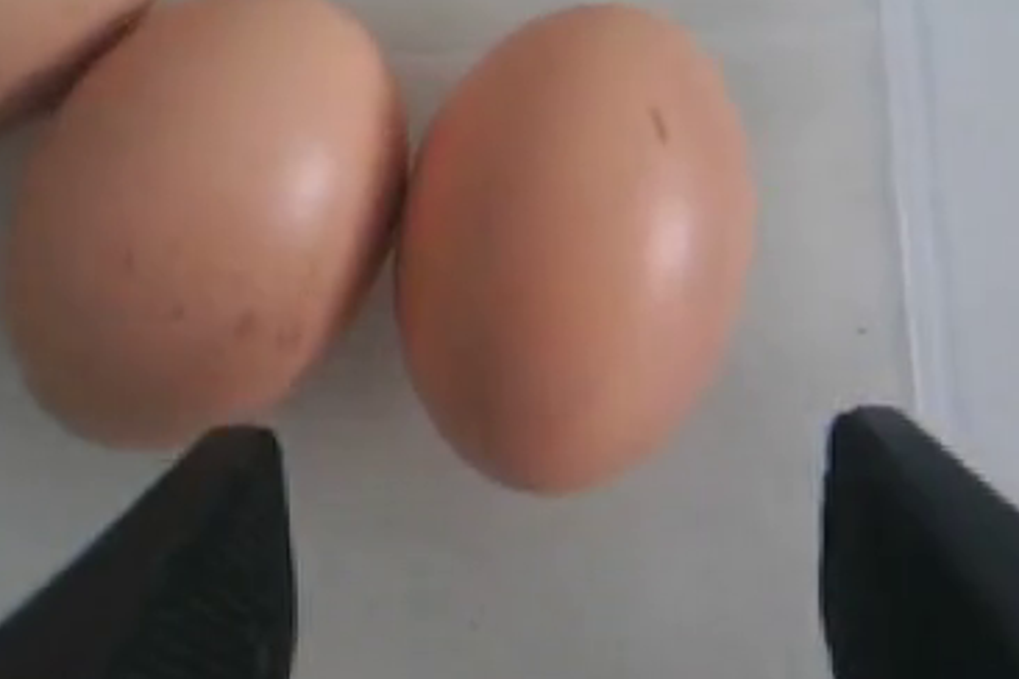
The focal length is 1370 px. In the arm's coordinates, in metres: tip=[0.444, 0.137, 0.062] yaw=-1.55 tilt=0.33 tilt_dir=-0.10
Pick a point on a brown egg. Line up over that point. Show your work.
Brown egg: pixel (574, 246)
Where the gripper would land: (532, 433)
Offset right in the picture ≈ 0.003 m
Offset up in the picture ≈ 0.022 m
Picture right, in the arm's axes = (cos(yaw), sin(yaw)) = (cos(-1.55), sin(-1.55)) = (0.021, -1.000)
Picture up, in the arm's axes = (-sin(yaw), cos(yaw)) = (1.000, 0.021)
Move = offset right · picture right + offset up · picture up = 0.003 · (0.021, -1.000) + 0.022 · (1.000, 0.021) = (0.022, -0.003) m
Target = tip + move = (0.444, 0.137) + (0.022, -0.003) = (0.466, 0.134) m
Length of the move = √(0.022² + (-0.003)²) = 0.022 m
Lined up before moving (within 0.02 m)? 0.022 ≥ 0.02, so no
